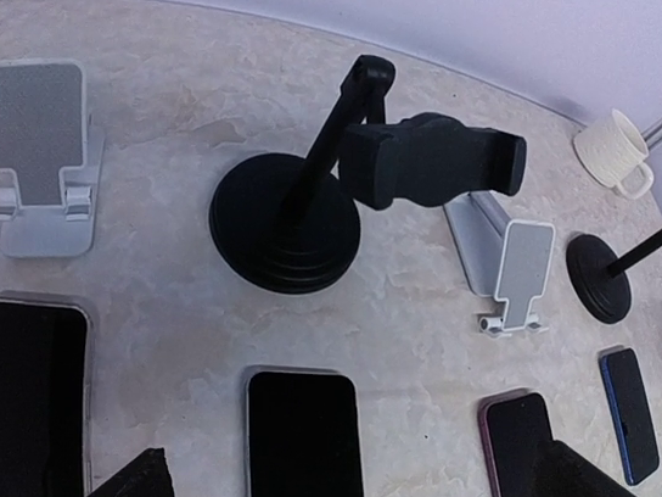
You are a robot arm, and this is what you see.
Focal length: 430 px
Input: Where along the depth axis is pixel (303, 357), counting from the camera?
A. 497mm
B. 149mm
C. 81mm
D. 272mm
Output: D
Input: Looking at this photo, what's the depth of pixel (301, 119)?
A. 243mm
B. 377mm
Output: B
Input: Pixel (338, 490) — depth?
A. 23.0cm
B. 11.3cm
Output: A
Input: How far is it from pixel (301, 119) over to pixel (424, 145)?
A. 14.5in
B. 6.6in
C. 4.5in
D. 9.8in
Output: D
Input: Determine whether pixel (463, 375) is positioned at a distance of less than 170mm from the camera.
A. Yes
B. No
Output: B
